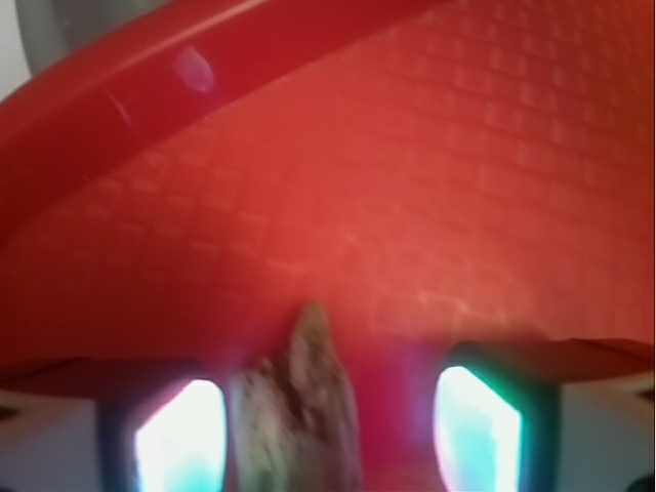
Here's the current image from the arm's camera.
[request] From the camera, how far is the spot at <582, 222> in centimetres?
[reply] The distance from the camera to the spot at <582, 222> is 8.1 cm.
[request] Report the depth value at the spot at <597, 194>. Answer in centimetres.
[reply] From the viewpoint of this photo, the spot at <597, 194> is 8.2 cm away.
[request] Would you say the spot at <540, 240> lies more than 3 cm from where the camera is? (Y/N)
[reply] Y
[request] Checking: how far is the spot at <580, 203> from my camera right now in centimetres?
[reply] The camera sees the spot at <580, 203> at a depth of 8.2 cm.
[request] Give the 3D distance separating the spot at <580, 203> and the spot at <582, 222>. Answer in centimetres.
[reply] The straight-line distance between the spot at <580, 203> and the spot at <582, 222> is 0.5 cm.
